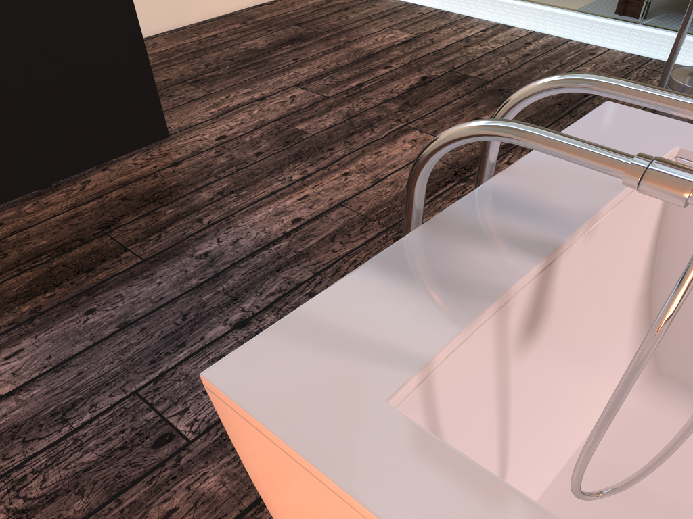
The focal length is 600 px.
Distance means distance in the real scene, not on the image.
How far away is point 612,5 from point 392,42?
3.57 ft

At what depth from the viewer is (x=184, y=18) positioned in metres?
3.40

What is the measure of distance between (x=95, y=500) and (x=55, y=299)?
0.66 metres

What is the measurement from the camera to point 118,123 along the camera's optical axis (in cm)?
217

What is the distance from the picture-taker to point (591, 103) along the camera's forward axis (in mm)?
2536

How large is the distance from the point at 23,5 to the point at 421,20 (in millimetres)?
2264

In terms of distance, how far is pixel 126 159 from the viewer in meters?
2.23

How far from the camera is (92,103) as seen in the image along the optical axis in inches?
81.2

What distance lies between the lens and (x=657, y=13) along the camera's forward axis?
2826mm

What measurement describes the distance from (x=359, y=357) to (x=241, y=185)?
1.62m

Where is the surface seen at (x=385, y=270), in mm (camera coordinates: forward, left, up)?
(637, -41, 14)

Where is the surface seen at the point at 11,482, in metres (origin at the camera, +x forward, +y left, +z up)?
(1.22, 0.68, -0.41)

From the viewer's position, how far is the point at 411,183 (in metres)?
0.68

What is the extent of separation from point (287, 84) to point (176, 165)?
0.82m

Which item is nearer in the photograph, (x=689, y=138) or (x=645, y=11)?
(x=689, y=138)

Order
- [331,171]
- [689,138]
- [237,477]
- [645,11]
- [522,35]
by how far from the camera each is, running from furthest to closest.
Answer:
1. [522,35]
2. [645,11]
3. [331,171]
4. [237,477]
5. [689,138]

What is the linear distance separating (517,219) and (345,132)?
176 cm

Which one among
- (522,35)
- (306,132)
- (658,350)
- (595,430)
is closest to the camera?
(595,430)

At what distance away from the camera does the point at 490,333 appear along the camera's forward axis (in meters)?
0.61

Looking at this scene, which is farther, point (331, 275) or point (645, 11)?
point (645, 11)

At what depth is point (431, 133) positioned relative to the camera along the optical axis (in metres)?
2.35

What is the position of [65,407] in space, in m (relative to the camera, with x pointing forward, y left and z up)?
(1.36, 0.64, -0.28)

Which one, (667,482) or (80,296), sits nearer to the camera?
(667,482)
